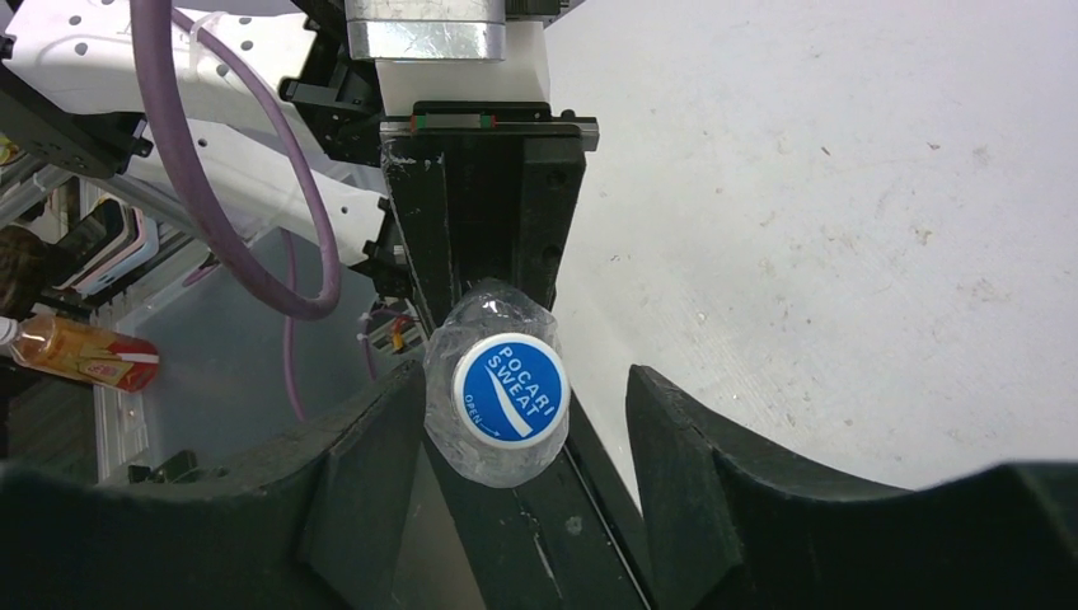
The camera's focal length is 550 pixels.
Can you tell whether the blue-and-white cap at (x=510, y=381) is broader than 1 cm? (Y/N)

Y

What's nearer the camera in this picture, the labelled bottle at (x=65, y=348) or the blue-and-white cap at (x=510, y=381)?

The blue-and-white cap

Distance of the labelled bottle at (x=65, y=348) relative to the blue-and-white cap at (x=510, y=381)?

79.1 cm

